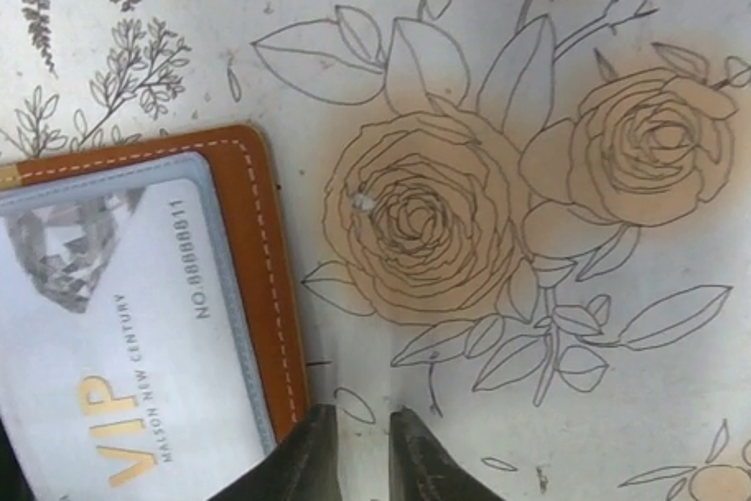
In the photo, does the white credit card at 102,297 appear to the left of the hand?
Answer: yes
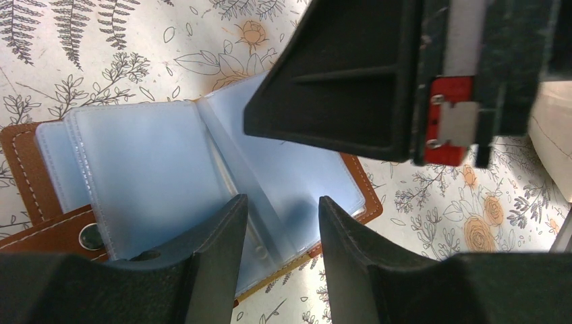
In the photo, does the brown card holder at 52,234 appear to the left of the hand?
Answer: yes
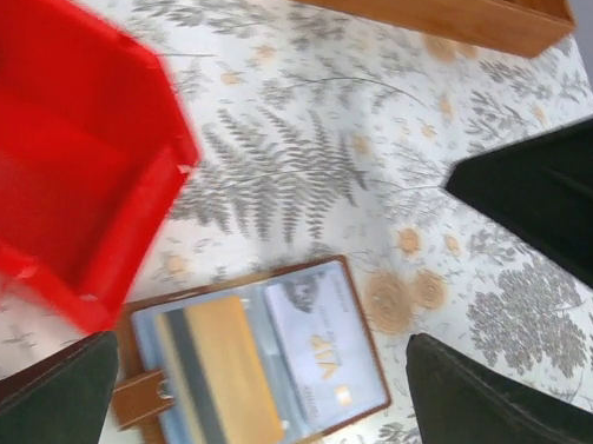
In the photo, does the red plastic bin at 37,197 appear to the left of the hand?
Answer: yes
